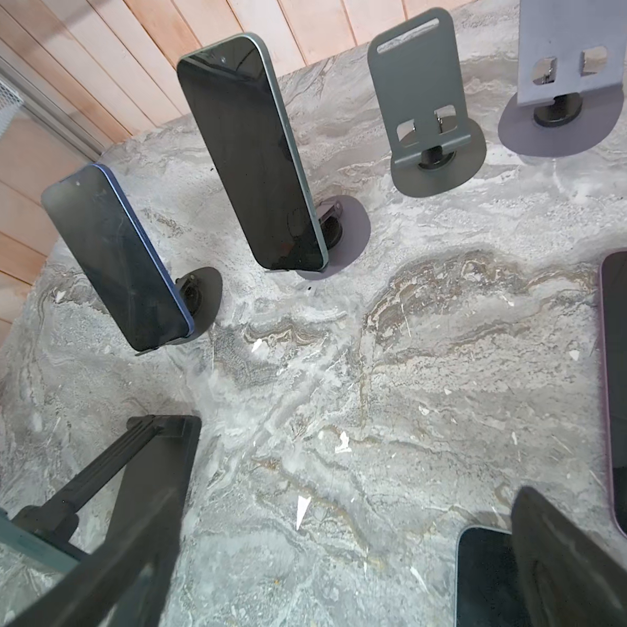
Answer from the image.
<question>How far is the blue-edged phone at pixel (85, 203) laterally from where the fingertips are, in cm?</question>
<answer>left 21.6</answer>
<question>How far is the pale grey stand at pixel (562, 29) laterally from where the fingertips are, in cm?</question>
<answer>right 13.3</answer>
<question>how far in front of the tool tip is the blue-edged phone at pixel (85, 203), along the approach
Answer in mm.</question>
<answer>226</answer>
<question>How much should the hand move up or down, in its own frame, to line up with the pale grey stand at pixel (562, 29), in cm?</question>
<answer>up 13.7</answer>
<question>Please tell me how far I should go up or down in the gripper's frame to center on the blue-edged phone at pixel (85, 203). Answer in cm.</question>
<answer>up 3.3</answer>
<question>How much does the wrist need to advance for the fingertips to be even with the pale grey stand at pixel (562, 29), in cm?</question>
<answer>21.0</answer>
